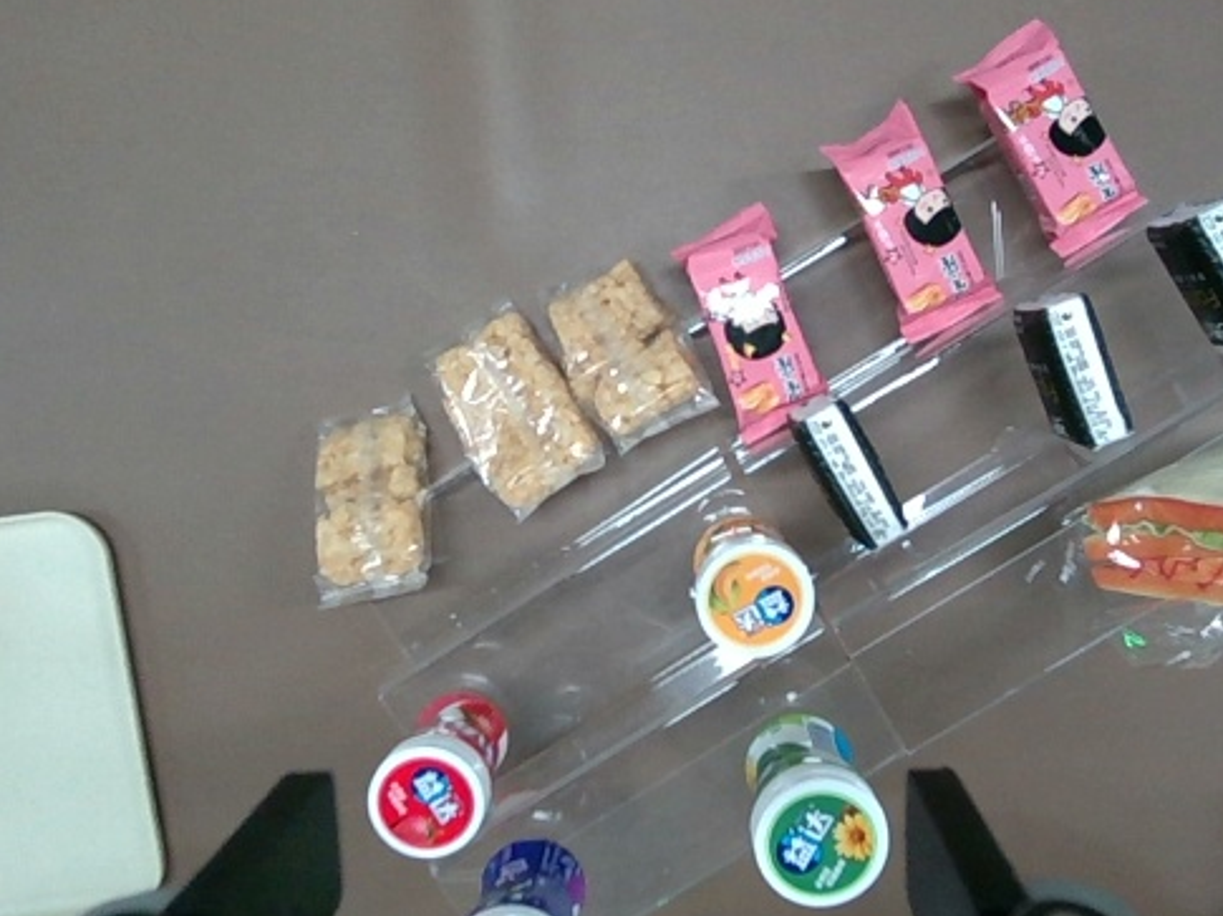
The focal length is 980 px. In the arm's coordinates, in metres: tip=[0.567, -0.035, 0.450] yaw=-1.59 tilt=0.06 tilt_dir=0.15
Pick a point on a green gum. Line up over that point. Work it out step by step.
Green gum: at (818, 826)
Going straight down, the gripper lands at: (688, 482)
Offset right in the picture ≈ 0.054 m
Offset up in the picture ≈ -0.117 m
Picture right, in the arm's axes = (cos(yaw), sin(yaw)) = (cos(-1.59), sin(-1.59)) = (-0.019, -1.000)
Picture up, in the arm's axes = (-sin(yaw), cos(yaw)) = (1.000, -0.019)
Move = offset right * picture right + offset up * picture up = 0.054 * (-0.019, -1.000) + (-0.117) * (1.000, -0.019) = (-0.118, -0.052) m
Goal = tip + move = (0.567, -0.035) + (-0.118, -0.052) = (0.449, -0.087) m
Distance to move = sqrt((-0.118)^2 + (-0.052)^2) = 0.129 m
Lined up before the move (within 0.02 m)? 0.129 >= 0.02, so no
